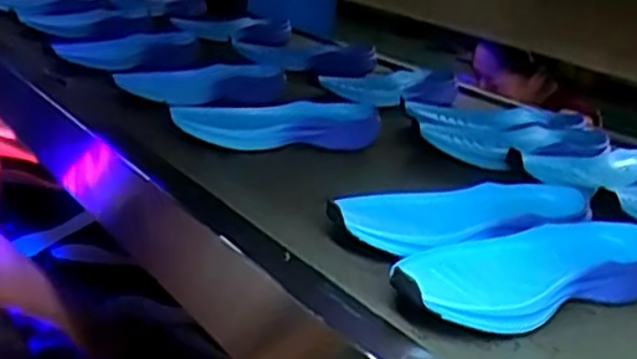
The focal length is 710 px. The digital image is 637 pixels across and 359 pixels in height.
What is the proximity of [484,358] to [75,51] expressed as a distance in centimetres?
89.7

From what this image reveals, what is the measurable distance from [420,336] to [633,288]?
0.677ft

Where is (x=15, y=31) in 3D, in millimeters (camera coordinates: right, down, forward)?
(-549, -268, 1275)

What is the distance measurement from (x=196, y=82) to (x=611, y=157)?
1.874 feet

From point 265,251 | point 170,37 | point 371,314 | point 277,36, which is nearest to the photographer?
point 371,314

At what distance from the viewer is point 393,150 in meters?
0.943

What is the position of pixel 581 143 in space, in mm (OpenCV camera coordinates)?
(354, -48, 955)

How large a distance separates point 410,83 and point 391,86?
4.0 centimetres

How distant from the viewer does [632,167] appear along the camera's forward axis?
91.2 cm

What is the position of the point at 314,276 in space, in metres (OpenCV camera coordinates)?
(-0.003, 0.075, 0.547)

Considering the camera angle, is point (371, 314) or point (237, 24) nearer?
point (371, 314)

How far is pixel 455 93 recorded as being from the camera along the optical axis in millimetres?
1215

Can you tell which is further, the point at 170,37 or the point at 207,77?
the point at 170,37

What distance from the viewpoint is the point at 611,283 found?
0.568 metres

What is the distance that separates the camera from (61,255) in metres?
1.256

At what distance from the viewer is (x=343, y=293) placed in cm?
52.4

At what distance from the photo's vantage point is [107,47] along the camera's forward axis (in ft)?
3.784

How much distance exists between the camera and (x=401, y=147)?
37.86 inches

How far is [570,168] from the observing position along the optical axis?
88.7 centimetres

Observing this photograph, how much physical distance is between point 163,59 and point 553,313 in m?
0.796

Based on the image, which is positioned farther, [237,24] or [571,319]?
[237,24]

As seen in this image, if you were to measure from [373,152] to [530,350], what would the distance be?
1.540 feet

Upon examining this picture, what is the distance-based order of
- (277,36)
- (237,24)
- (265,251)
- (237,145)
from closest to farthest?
(265,251) → (237,145) → (237,24) → (277,36)
